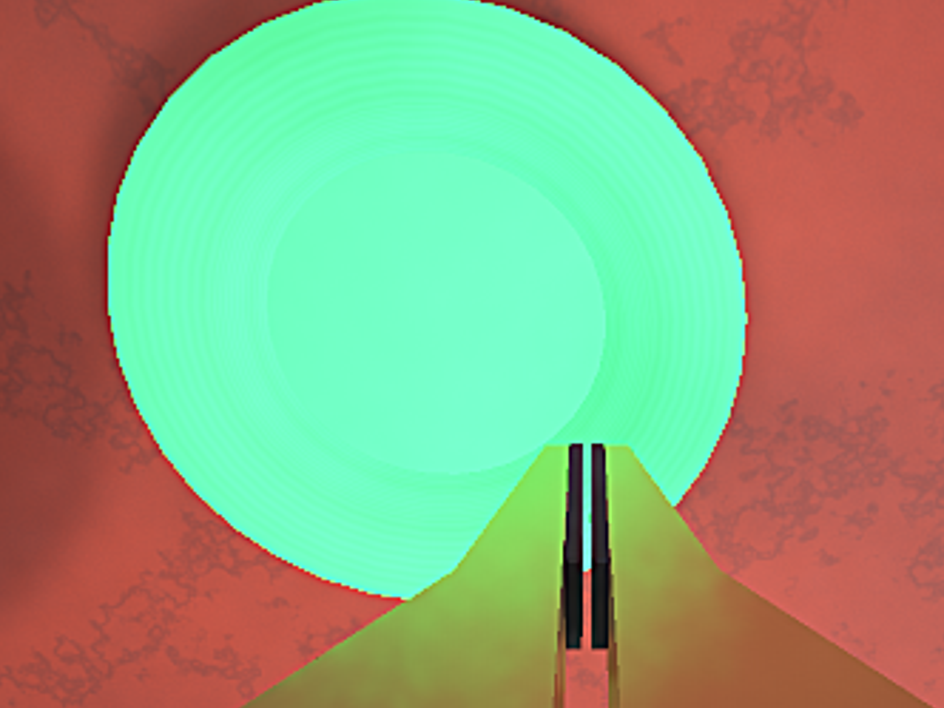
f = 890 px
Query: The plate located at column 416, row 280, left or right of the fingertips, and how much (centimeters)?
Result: Roughly 4.0 centimeters left for the plate located at column 416, row 280.
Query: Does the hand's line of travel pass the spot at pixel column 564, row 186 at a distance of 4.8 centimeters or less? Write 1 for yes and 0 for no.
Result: 1
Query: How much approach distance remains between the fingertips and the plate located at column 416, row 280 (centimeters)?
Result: Roughly 9.6 centimeters ahead of the tips.
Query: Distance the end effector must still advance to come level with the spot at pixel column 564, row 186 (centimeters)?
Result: That'd be 9.3 centimeters.
